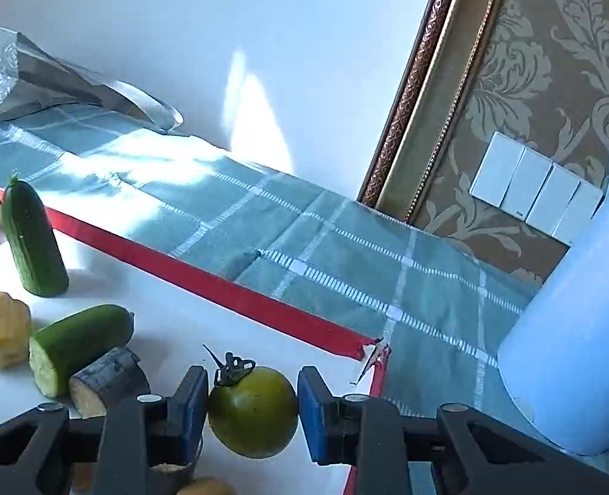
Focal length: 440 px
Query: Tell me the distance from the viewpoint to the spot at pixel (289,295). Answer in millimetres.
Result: About 350 millimetres.
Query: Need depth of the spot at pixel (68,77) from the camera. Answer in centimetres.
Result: About 53.1 centimetres.
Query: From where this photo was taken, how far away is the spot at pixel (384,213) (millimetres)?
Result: About 595 millimetres.
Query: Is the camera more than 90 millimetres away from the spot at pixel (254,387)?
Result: Yes.
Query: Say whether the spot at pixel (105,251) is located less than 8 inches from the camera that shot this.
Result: No.
